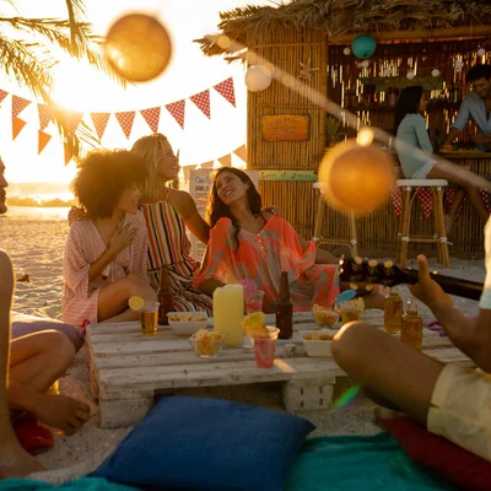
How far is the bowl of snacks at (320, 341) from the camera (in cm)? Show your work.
Opposite edges: (301, 336), (334, 336)
Real size ≈ 14.1 cm
Size in the image = 334 − 301 = 33 px
Focal length ≈ 620 px
Distance from the camera = focal length × real size ÷ size in the image = 620 × 14.1 ÷ 33 = 264.9 cm
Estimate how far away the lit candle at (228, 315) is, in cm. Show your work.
Opposite edges: (228, 284), (228, 347)
Real size ≈ 29.1 cm
Size in the image = 347 − 284 = 63 px
Distance from the camera = focal length × real size ÷ size in the image = 620 × 29.1 ÷ 63 = 286.4 cm
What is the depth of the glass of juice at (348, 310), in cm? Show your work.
Opposite edges: (339, 313), (362, 307)
Real size ≈ 11.5 cm
Size in the image = √((362 − 339)² + (313 − 307)²) = 24 px
Distance from the camera = focal length × real size ÷ size in the image = 620 × 11.5 ÷ 24 = 297.1 cm
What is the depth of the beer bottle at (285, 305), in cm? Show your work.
Opposite edges: (283, 271), (283, 339)
Real size ≈ 32.6 cm
Size in the image = 339 − 271 = 68 px
Distance from the camera = focal length × real size ÷ size in the image = 620 × 32.6 ÷ 68 = 297.2 cm
